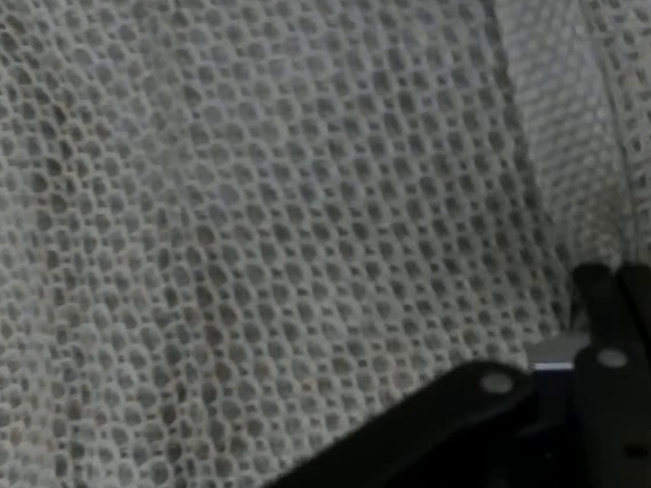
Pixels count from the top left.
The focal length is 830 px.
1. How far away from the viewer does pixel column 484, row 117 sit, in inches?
Approximately 6.6 in.
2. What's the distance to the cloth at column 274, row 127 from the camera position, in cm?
Estimated at 17.9 cm.
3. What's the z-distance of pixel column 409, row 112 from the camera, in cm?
It's about 17.1 cm away.
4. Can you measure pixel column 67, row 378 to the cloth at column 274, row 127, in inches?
About 3.0 in apart.
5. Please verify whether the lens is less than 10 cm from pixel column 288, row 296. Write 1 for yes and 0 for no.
0
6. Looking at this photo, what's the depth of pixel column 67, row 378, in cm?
20.3 cm from the camera.
